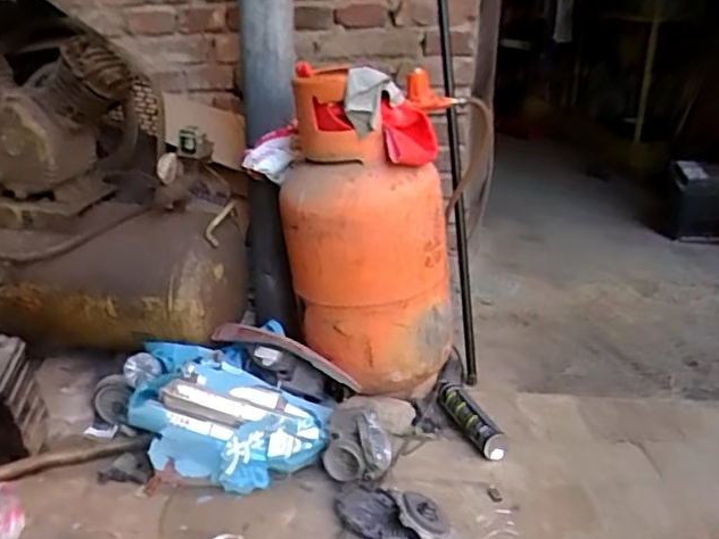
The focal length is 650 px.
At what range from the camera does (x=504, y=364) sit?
4.670ft

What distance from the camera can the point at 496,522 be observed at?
2.721 ft

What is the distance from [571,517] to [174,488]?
64.3cm

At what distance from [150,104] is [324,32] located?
41.4 centimetres

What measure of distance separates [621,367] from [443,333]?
0.438 metres

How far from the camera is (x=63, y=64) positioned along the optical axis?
114.3 centimetres

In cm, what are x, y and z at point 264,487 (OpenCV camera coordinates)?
(-15.7, 36.0, 105.6)

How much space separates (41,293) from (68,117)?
1.079 feet

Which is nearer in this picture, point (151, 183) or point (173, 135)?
point (151, 183)

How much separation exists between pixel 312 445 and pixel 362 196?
427mm

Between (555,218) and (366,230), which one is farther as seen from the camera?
(555,218)

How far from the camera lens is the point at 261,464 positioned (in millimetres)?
1048

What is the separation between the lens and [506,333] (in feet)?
5.141

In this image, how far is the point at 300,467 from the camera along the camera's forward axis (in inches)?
42.48

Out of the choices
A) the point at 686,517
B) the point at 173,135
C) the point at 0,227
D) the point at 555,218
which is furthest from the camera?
the point at 555,218

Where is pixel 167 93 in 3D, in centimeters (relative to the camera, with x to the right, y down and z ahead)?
(-46.3, -42.4, 156.7)

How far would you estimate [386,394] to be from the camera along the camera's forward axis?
4.164 ft

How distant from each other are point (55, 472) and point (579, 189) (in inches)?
67.18

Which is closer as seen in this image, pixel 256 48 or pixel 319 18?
pixel 256 48

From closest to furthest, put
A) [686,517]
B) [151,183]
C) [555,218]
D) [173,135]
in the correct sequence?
[686,517] → [151,183] → [173,135] → [555,218]

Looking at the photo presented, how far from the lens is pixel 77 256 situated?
117.3cm

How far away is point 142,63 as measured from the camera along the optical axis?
1545mm

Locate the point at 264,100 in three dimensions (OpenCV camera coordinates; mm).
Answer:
(-193, -341, 1320)
